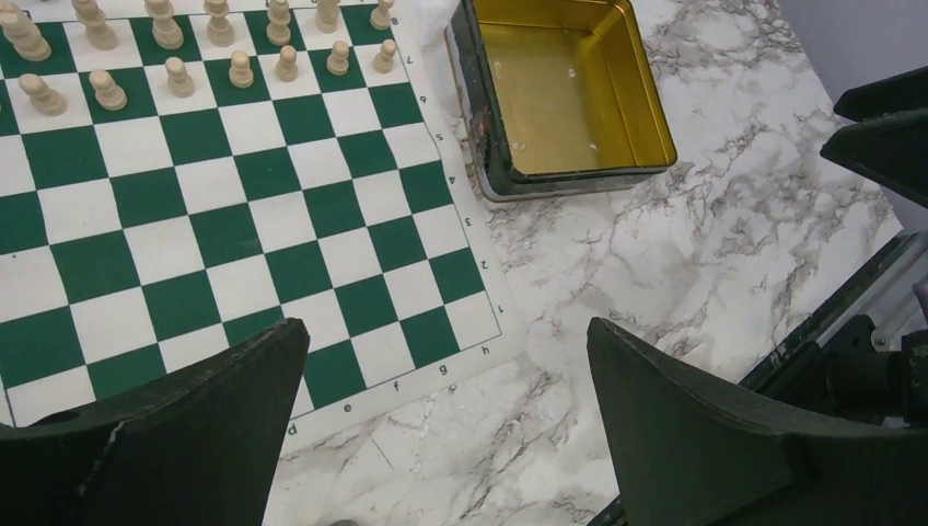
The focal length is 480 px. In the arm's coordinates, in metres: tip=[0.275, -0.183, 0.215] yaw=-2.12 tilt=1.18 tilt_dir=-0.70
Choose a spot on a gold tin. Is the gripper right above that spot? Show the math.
Gold tin: pixel (568, 130)
Where the gripper would land: (354, 372)
Gap right in the image ≈ 0.180 m
Gap up in the image ≈ 0.221 m
Image right, in the arm's axes = (cos(yaw), sin(yaw)) = (cos(-2.12), sin(-2.12)) = (-0.522, -0.853)
Image up, in the arm's axes = (-sin(yaw), cos(yaw)) = (0.853, -0.522)
Move = gap right × image right + gap up × image up = 0.180 × (-0.522, -0.853) + 0.221 × (0.853, -0.522) = (0.095, -0.269) m
New position = tip + move = (0.275, -0.183) + (0.095, -0.269) = (0.370, -0.452) m
Distance to move = √(0.095² + (-0.269)²) = 0.285 m
Lined up (within 0.02 m)? 0.285 ≥ 0.02, so no
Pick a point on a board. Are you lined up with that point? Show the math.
Board: pixel (213, 213)
Where the gripper would land: (354, 372)
Gap right in the image ≈ -0.101 m
Gap up in the image ≈ 0.101 m
Image right, in the arm's axes = (cos(yaw), sin(yaw)) = (cos(-2.12), sin(-2.12)) = (-0.522, -0.853)
Image up, in the arm's axes = (-sin(yaw), cos(yaw)) = (0.853, -0.522)
Move = gap right × image right + gap up × image up = -0.101 × (-0.522, -0.853) + 0.101 × (0.853, -0.522) = (0.139, 0.033) m
New position = tip + move = (0.275, -0.183) + (0.139, 0.033) = (0.414, -0.150) m
Distance to move = √(0.139² + 0.033²) = 0.143 m
Lined up (within 0.02 m)? 0.143 ≥ 0.02, so no
